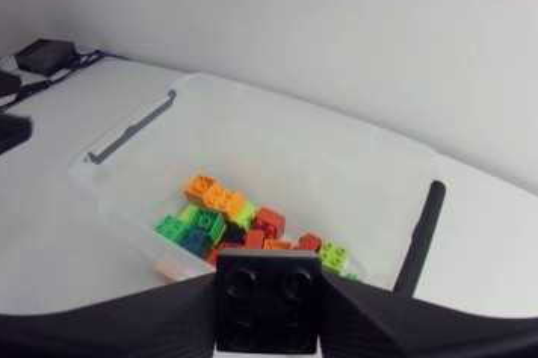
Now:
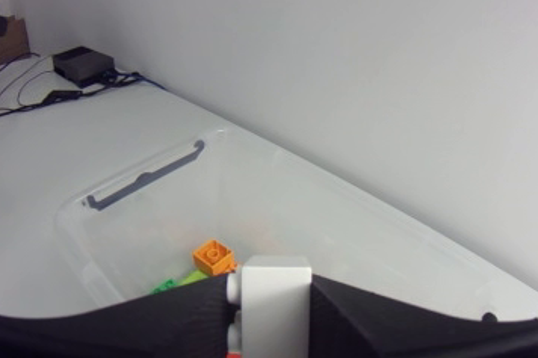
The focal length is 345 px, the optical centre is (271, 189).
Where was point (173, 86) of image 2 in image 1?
[136, 56]
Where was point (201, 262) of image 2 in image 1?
[192, 194]
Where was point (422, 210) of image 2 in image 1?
[384, 123]
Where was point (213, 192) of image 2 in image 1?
[192, 133]
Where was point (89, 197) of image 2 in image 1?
[89, 153]
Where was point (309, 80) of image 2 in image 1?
[260, 24]
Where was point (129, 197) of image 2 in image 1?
[120, 148]
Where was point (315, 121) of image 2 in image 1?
[272, 59]
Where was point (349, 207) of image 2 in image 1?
[307, 118]
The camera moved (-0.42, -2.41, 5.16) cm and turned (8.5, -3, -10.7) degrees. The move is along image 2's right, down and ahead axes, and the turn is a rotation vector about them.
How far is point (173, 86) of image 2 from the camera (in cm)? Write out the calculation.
In image 1: (136, 56)
Lens distortion: too large to triangulate
Estimated depth ≈ 78.7 cm
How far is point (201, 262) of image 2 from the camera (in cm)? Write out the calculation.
In image 1: (192, 194)
Lens distortion: small
Corrected for the turn = (192, 194) rotated by (-8.5, 3, 10.7) degrees = (206, 232)
Parallax in y = 232 − 262 = -30 px
Pixels from centre = 232 − 189 = 43 px
Depth = (focal length × move down − pixels from centre × move ahead) / parallax = (345 × (-2.41) − 43 × 5.16) / (-30) = (-831.45 − 221.88) / (-30) = -1053.33 / (-30) = 35.1 cm
